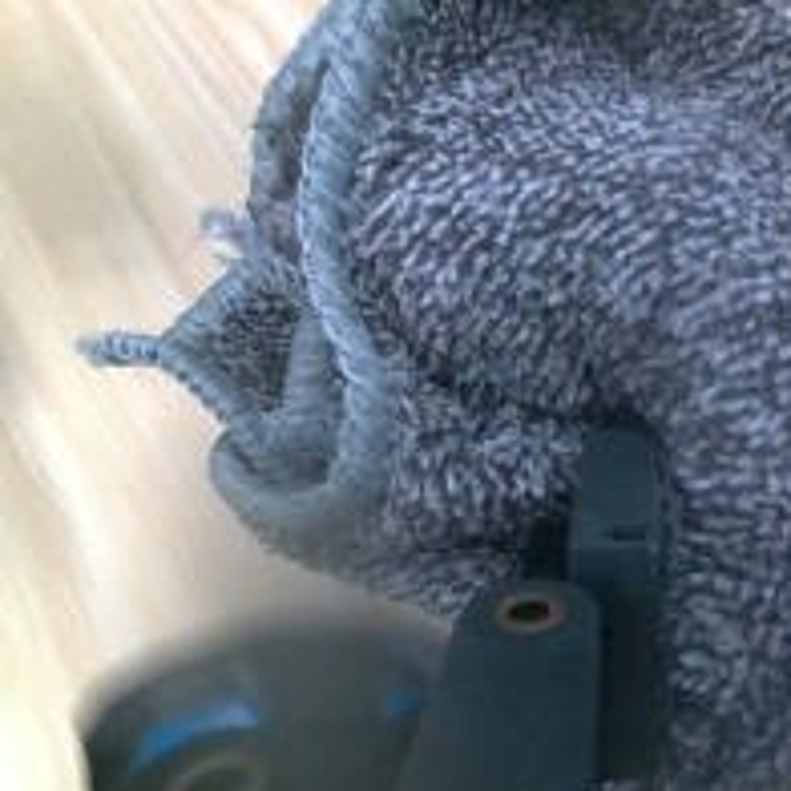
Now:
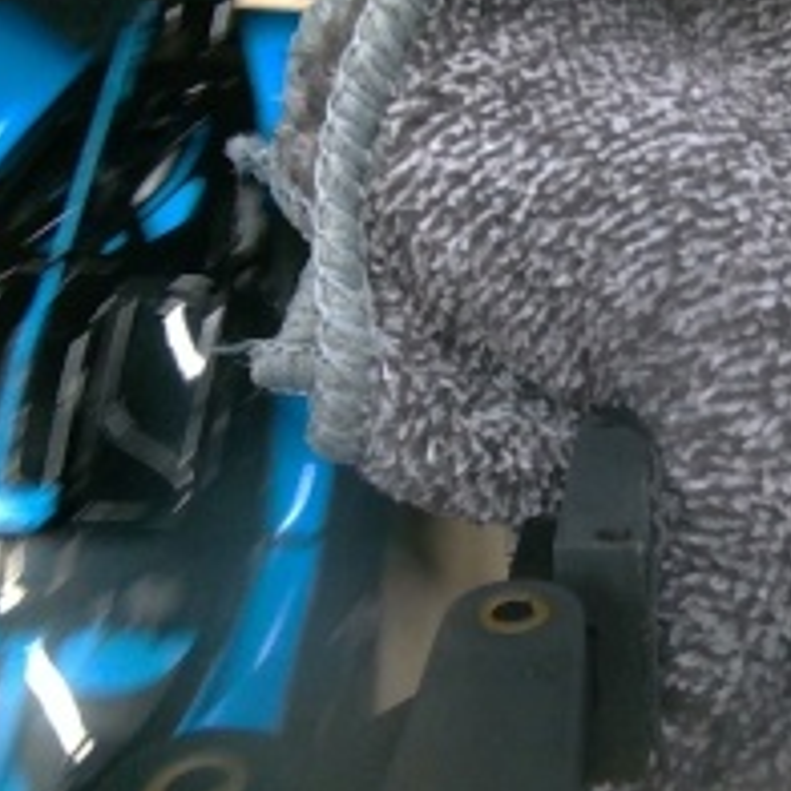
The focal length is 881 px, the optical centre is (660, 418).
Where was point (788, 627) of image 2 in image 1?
moved
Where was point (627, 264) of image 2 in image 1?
moved
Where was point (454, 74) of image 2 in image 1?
moved
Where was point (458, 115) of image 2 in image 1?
moved
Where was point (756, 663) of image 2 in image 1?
moved
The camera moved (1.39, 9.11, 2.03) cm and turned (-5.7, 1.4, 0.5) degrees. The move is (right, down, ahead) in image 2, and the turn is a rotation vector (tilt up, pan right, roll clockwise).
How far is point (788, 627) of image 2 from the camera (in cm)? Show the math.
Match in image 1: it moved, so can't triangulate
Estimated depth ~ 7.6 cm
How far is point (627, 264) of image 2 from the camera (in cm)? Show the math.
Match in image 1: it moved, so can't triangulate
Estimated depth ~ 7.6 cm
